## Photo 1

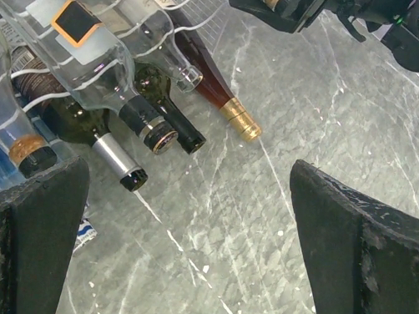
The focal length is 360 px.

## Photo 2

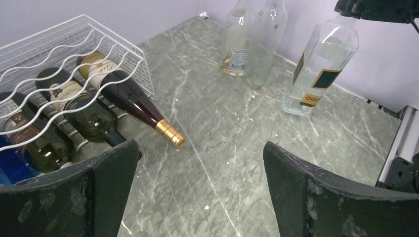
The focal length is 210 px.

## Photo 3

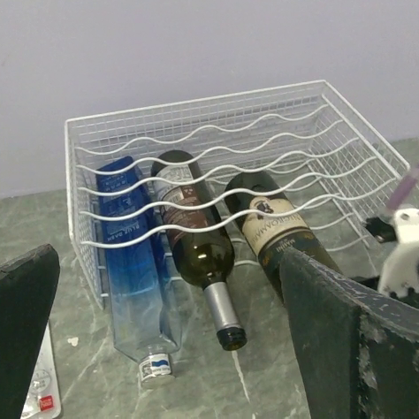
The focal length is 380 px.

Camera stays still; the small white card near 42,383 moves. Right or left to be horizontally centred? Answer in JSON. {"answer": "right"}
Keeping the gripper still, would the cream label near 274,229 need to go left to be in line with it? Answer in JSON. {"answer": true}
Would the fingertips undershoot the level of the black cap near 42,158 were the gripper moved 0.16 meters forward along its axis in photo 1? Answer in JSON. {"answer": false}
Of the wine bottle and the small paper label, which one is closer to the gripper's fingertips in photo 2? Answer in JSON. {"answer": "wine bottle"}
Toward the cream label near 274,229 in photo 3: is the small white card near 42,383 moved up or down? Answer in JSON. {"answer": "up"}
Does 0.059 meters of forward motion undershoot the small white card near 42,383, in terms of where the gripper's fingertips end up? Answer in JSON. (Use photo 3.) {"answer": false}
